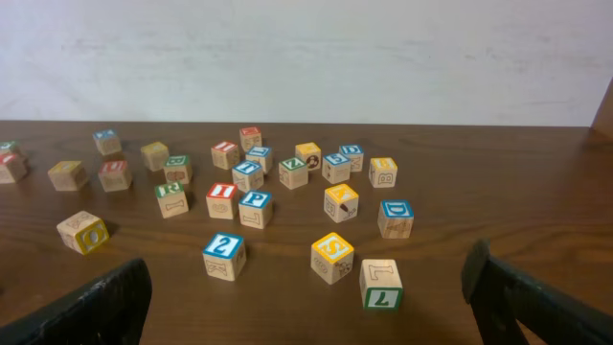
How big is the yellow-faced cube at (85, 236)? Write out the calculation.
Real size ≈ 4.2 cm
Endpoints: (73, 215), (93, 249)
Apparent size = sqrt((93 - 73)^2 + (249 - 215)^2) = 39 px
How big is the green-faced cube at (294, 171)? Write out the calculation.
Real size ≈ 4.0 cm
Endpoints: (280, 177), (308, 167)
Apparent size = sqrt((308 - 280)^2 + (177 - 167)^2) = 30 px
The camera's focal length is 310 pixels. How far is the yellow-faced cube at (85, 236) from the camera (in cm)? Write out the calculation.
Depth = focal length * real size / apparent size = 310 * 4.2 / 39 = 33.4 cm
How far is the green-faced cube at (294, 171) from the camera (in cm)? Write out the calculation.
Depth = focal length * real size / apparent size = 310 * 4.0 / 30 = 41.3 cm
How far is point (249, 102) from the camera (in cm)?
60.0
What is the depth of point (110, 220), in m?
0.367
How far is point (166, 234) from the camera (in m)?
0.347
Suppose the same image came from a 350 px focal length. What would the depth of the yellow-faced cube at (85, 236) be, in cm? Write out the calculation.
Depth = focal length * real size / apparent size = 350 * 4.2 / 39 = 37.7 cm
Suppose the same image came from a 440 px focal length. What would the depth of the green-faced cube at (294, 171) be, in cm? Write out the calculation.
Depth = focal length * real size / apparent size = 440 * 4.0 / 30 = 58.7 cm
